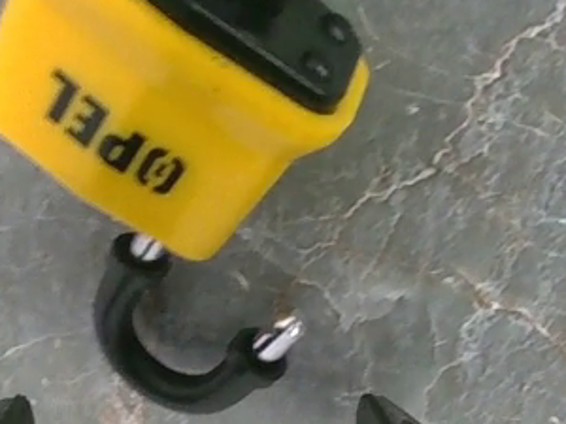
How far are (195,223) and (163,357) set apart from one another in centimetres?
5.3

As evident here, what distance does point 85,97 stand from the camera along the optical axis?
4.31 inches

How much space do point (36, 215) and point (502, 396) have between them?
0.092m

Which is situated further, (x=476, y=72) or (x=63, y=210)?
(x=63, y=210)

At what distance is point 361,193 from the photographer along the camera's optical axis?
136 mm

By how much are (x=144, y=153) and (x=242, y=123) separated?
15 millimetres

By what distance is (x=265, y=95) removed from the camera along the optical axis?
4.10 inches

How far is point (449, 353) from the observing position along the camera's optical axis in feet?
0.474

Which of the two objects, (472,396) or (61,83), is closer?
(61,83)

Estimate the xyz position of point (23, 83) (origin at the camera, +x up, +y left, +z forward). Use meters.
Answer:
(0.018, 0.036, 0.112)

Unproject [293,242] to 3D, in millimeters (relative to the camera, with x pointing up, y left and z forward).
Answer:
(-5, -1, 143)

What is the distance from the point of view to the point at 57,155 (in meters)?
0.115

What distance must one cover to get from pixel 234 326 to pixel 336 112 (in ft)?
0.192

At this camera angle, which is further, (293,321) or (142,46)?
(293,321)

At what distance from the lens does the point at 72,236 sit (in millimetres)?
155

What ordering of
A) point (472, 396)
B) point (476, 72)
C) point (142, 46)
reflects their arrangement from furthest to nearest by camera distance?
1. point (472, 396)
2. point (476, 72)
3. point (142, 46)

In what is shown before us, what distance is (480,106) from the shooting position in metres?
0.126

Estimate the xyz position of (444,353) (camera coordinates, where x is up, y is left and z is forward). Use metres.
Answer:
(-0.025, -0.028, 0.145)

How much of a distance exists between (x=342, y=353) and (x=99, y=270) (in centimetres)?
4.9

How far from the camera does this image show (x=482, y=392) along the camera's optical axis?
14.6 cm

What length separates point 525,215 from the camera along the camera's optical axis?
0.429 feet

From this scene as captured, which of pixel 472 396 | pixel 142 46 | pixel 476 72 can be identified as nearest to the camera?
pixel 142 46

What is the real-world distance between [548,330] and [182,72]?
7.6 centimetres
